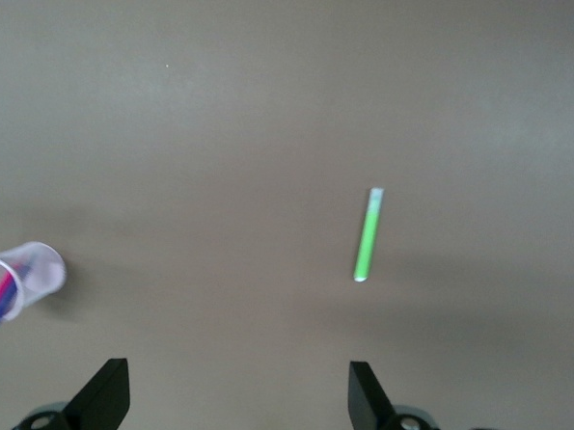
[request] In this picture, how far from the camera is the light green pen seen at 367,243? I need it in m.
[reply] 0.522m.
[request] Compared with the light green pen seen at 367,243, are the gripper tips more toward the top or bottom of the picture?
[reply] Bottom.
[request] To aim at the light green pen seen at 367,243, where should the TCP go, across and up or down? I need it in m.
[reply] 0.153m to the right and 0.003m up.
